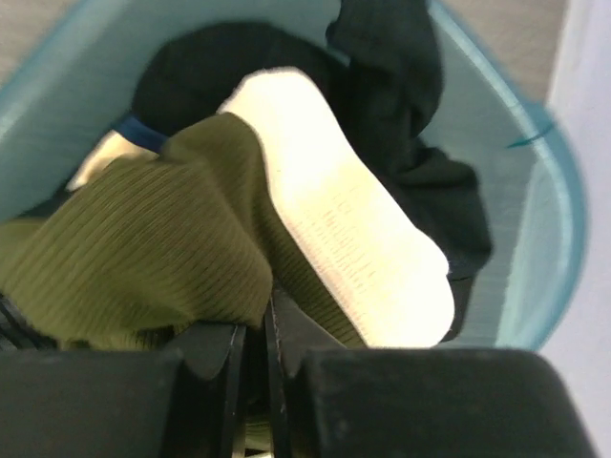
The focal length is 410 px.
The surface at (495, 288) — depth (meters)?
0.309 m

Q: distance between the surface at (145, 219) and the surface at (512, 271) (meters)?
0.288 m

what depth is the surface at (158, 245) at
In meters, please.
0.093 m

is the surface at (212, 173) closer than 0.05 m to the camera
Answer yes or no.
no

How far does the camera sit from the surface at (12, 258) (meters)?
0.088 m

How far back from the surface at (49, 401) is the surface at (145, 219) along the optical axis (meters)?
0.063 m

